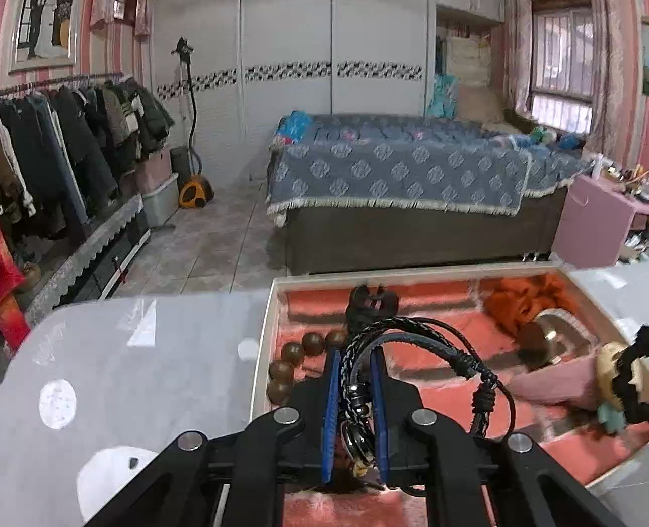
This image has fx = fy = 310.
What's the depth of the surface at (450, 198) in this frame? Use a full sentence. From the viewpoint of this photo, the surface at (450, 198) is 141.0 centimetres away.
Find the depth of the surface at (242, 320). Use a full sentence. Relative to the camera, the surface at (242, 320) sits at a depth of 29.4 centimetres.
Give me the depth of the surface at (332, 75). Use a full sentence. Along the camera's viewing axis, the surface at (332, 75) is 278.1 centimetres out.
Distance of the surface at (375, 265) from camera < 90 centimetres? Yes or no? no
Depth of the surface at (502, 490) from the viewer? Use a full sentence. The depth of the surface at (502, 490) is 4.8 centimetres.
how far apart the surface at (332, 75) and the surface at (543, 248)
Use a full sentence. The direct distance between the surface at (332, 75) and the surface at (543, 248) works out to 253.6 centimetres.
